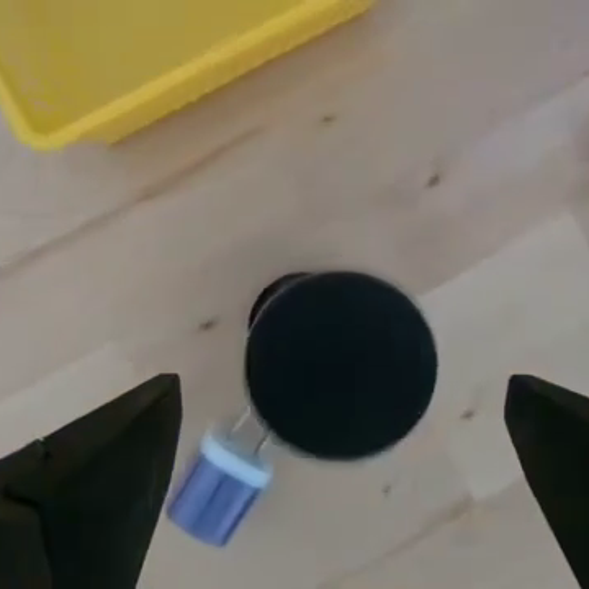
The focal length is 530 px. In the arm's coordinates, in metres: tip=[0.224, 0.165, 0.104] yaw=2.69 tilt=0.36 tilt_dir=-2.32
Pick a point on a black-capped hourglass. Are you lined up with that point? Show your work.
Black-capped hourglass: pixel (337, 364)
Going straight down, the gripper lands at: (336, 386)
Gap right in the image ≈ 0.001 m
Gap up in the image ≈ 0.005 m
Image right, in the arm's axes = (cos(yaw), sin(yaw)) = (cos(2.69), sin(2.69)) = (-0.900, 0.436)
Image up, in the arm's axes = (-sin(yaw), cos(yaw)) = (-0.436, -0.900)
Move = gap right * image right + gap up * image up = 0.001 * (-0.900, 0.436) + 0.005 * (-0.436, -0.900) = (-0.003, -0.004) m
New position = tip + move = (0.224, 0.165) + (-0.003, -0.004) = (0.221, 0.161) m
Length of the move = sqrt((-0.003)^2 + (-0.004)^2) = 0.005 m
Lined up (within 0.02 m)? 0.005 < 0.02, so yes
